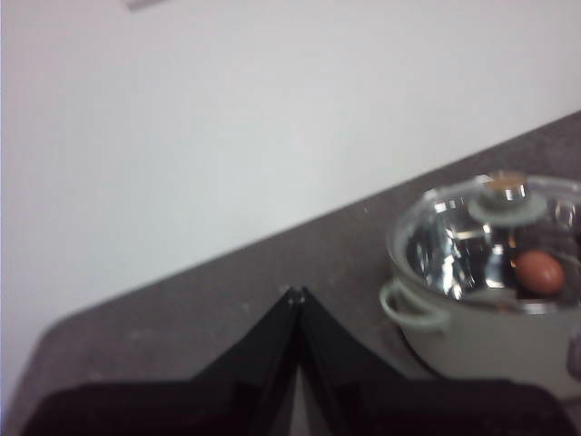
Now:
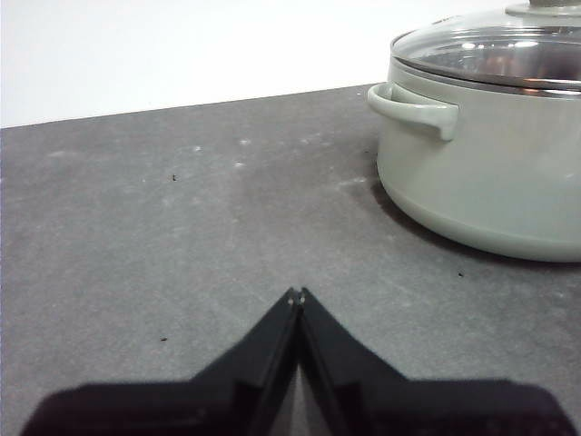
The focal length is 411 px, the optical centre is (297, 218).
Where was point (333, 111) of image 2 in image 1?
[349, 237]
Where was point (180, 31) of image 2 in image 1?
[208, 200]
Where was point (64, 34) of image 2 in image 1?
[118, 229]
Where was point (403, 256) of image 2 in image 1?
hidden
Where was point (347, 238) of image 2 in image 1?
hidden
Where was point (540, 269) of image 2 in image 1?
hidden
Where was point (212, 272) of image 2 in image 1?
out of view
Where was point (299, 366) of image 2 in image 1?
on the gripper
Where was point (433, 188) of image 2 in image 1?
[450, 361]
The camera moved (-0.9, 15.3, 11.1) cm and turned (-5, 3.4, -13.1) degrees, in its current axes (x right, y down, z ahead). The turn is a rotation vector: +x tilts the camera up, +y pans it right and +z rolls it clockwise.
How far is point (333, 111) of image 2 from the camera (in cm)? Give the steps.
Match in image 1: (349, 237)
Lens distortion: small
Corrected for the turn = (349, 237) rotated by (5, -3.4, 13.1) degrees = (323, 210)
Parallax in y = 210 − 111 = 99 px
Pixels from centre = 210 − 218 = -8 px
Depth = (focal length × move down − pixels from centre × move ahead) ÷ parallax = (411 × 15.3 − (-8) × 11.1) ÷ 99 = (6288.3 − (-88.8)) ÷ 99 = 6377.1 ÷ 99 = 64.4 cm
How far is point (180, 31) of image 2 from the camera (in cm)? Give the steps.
Match in image 1: (208, 200)
Lens distortion: small
Corrected for the turn = (208, 200) rotated by (5, -3.4, 13.1) degrees = (192, 141)
Parallax in y = 141 − 31 = 110 px
Pixels from centre = 141 − 218 = -77 px
Depth = (focal length × move down − pixels from centre × move ahead) ÷ parallax = (411 × 15.3 − (-77) × 11.1) ÷ 110 = (6288.3 − (-854.7)) ÷ 110 = 7143 ÷ 110 = 64.9 cm
